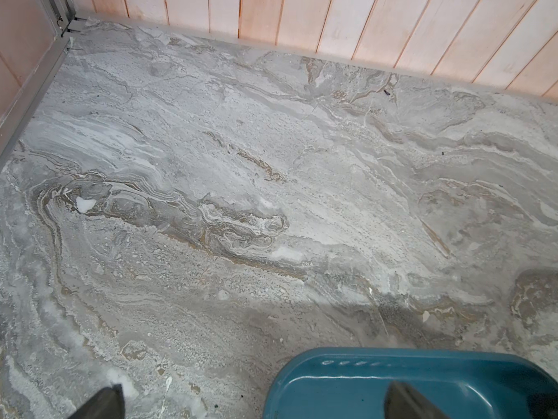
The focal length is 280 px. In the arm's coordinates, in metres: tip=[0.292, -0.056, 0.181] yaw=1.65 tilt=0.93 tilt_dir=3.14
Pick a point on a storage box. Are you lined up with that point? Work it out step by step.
Storage box: pixel (329, 417)
Where the gripper would land, going straight down: (235, 385)
Gap right in the image ~ 0.080 m
Gap up in the image ~ -0.022 m
Image right, in the arm's axes = (cos(yaw), sin(yaw)) = (cos(1.65), sin(1.65)) = (-0.079, 0.997)
Image up, in the arm's axes = (-sin(yaw), cos(yaw)) = (-0.997, -0.079)
Move = gap right * image right + gap up * image up = 0.080 * (-0.079, 0.997) + (-0.022) * (-0.997, -0.079) = (0.016, 0.081) m
Target = tip + move = (0.292, -0.056) + (0.016, 0.081) = (0.308, 0.025) m
Distance to move = sqrt(0.016**2 + 0.081**2) = 0.083 m
Lined up (within 0.02 m)? 0.083 >= 0.02, so no
